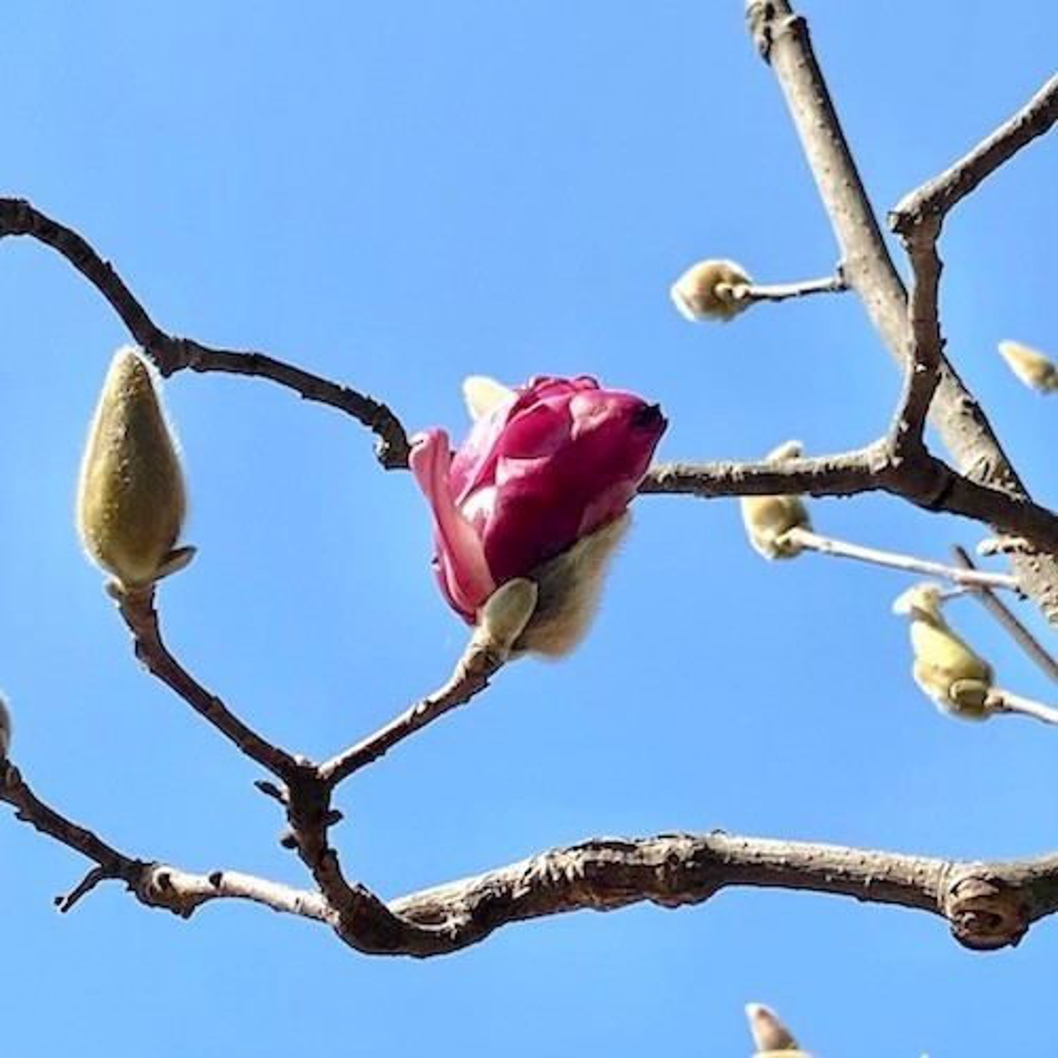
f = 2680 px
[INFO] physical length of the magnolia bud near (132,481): 38 mm
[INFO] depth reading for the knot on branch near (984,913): 435 mm
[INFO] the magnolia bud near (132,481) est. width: 16 mm
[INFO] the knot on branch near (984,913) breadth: 12 mm
